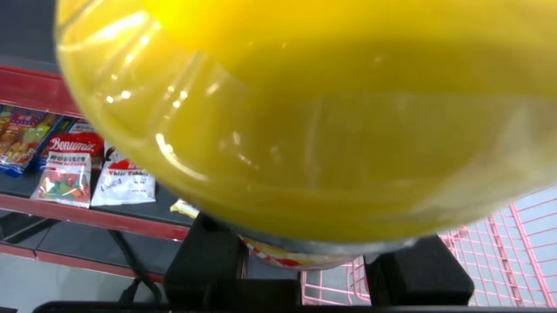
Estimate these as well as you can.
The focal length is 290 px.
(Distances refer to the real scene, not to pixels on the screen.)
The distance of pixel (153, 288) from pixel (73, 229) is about 0.343 metres.
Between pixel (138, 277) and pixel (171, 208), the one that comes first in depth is pixel (171, 208).
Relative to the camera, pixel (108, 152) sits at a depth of 0.644 metres.
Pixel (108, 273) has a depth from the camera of 0.915 metres.
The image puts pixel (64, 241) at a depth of 0.945 metres.
